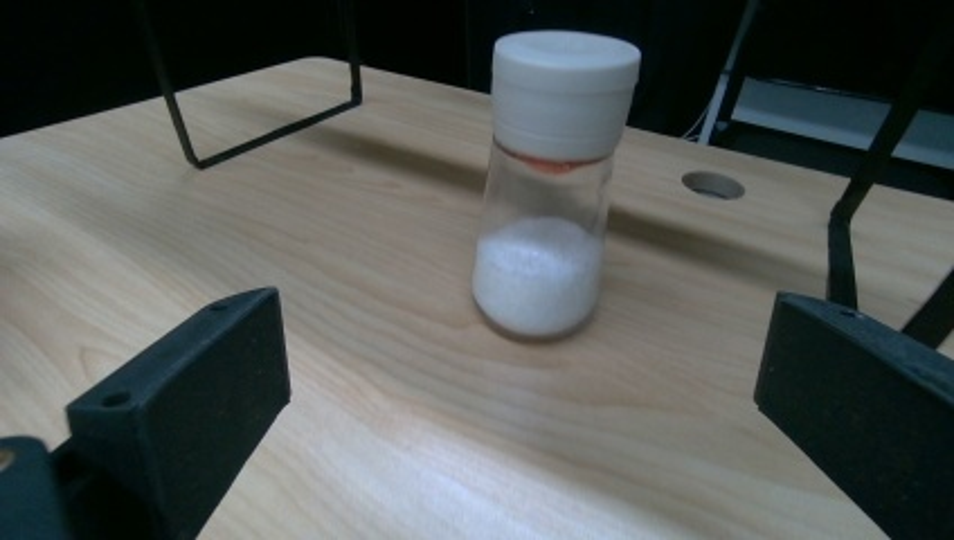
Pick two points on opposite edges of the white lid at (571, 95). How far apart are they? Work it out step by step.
Real size ≈ 4.9 cm
Endpoints: (491, 90), (630, 100)
Size in pixels = √((630 - 491)² + (100 - 90)²) = 139 px
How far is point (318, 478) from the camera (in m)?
0.160
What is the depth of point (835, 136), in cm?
91.7
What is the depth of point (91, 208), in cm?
28.5
